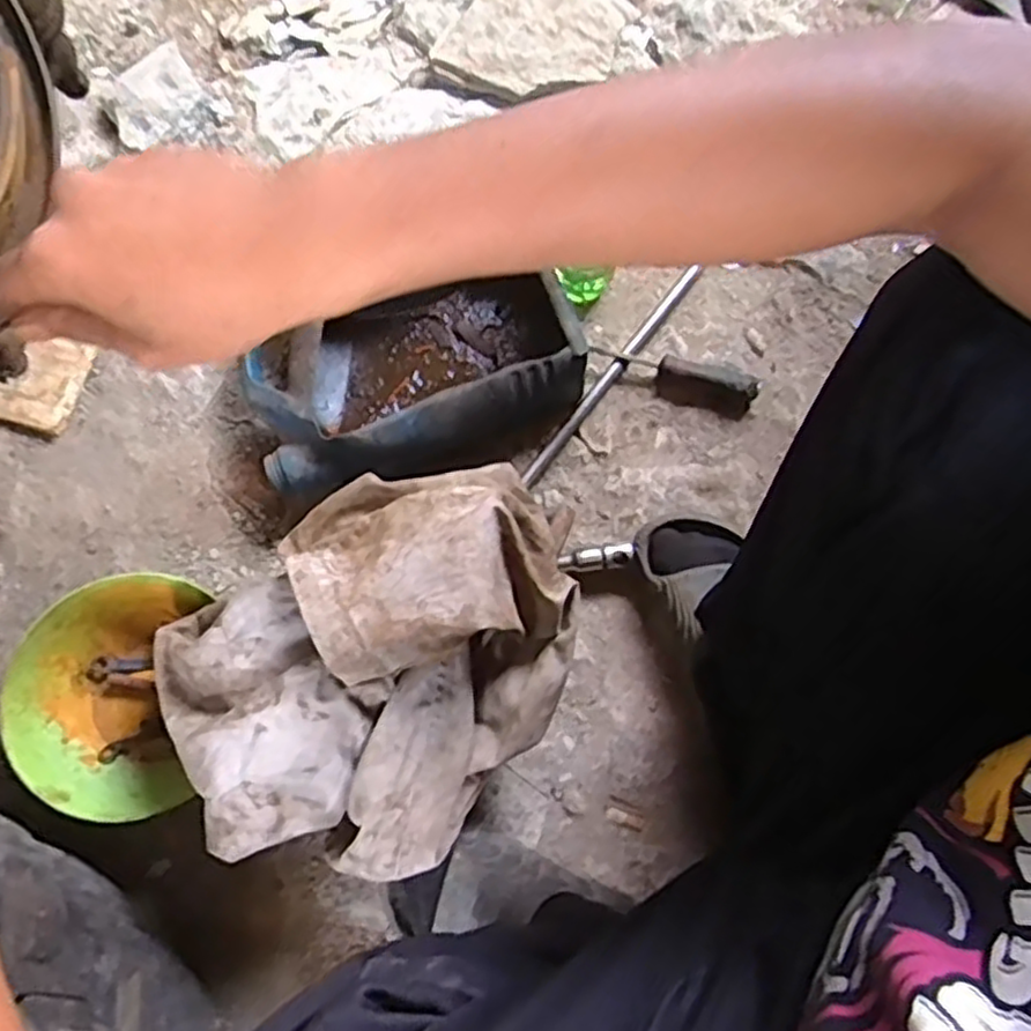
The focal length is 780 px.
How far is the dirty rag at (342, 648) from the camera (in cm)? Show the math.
Endpoints: (154, 667), (570, 667)
True size ~ 31.2 cm
Size in pixels = 570 - 154 = 416 px
Depth = focal length * true size / size in pixels = 780 * 31.2 / 416 = 58.5 cm
